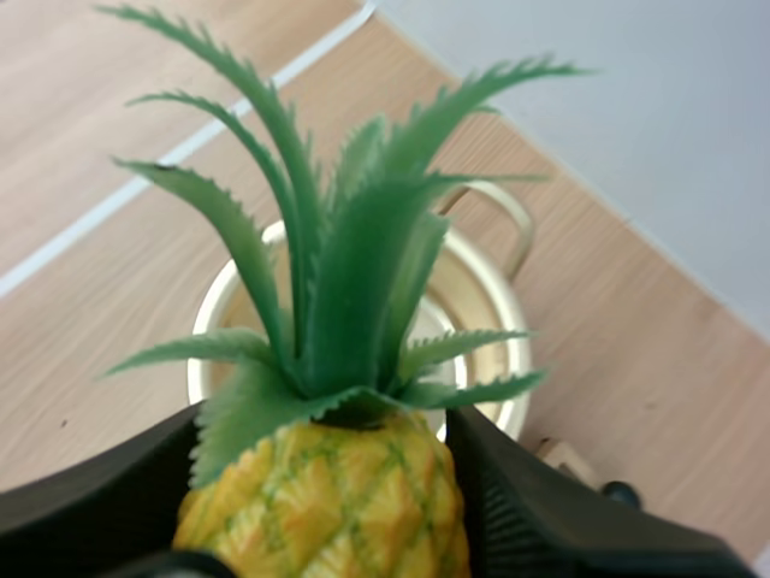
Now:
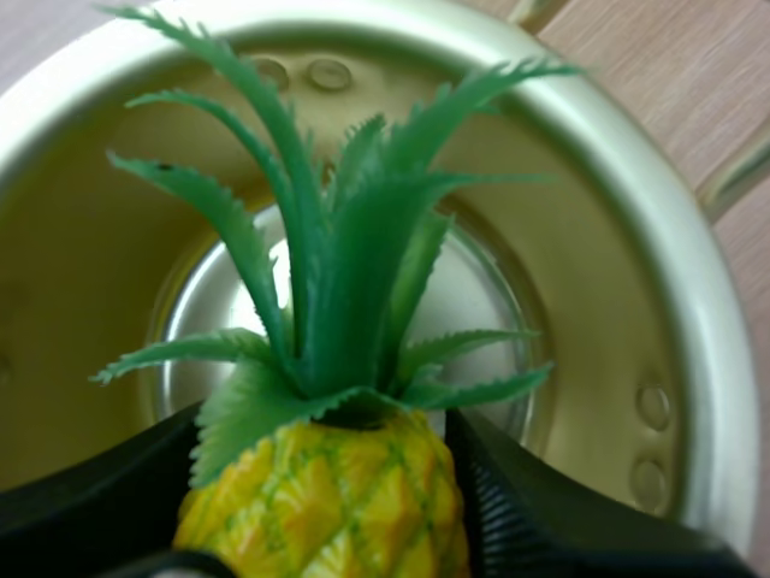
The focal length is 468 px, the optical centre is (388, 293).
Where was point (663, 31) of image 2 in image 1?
[516, 199]
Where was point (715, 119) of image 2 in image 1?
[545, 240]
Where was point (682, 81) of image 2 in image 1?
[527, 222]
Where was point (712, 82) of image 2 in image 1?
[542, 222]
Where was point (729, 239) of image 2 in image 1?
[558, 297]
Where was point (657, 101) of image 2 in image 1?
[516, 232]
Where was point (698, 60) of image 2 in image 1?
[534, 212]
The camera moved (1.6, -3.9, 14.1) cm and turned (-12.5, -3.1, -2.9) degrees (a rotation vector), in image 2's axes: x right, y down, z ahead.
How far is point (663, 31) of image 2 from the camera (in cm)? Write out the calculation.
Match in image 1: (516, 199)
Lens distortion: small
Corrected for the turn = (516, 199) rotated by (12.5, 3.1, 2.9) degrees = (562, 91)
Disparity in x = 562 - 663 = -101 px
Pixels from centre = 562 - 388 = 174 px
Depth = (focal length × move right - pixels from centre × move ahead) / disparity = (468 × 1.6 - 174 × 14.1) / (-101) = (748.8 - 2453.4) / (-101) = -1704.6 / (-101) = 16.9 cm
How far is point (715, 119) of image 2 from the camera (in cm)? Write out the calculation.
Match in image 1: (545, 240)
Lens distortion: small
Corrected for the turn = (545, 240) rotated by (12.5, 3.1, 2.9) degrees = (588, 139)
Disparity in x = 588 - 715 = -127 px
Pixels from centre = 588 - 388 = 200 px
Depth = (focal length × move right - pixels from centre × move ahead) / disparity = (468 × 1.6 - 200 × 14.1) / (-127) = (748.8 - 2820) / (-127) = -2071.2 / (-127) = 16.3 cm
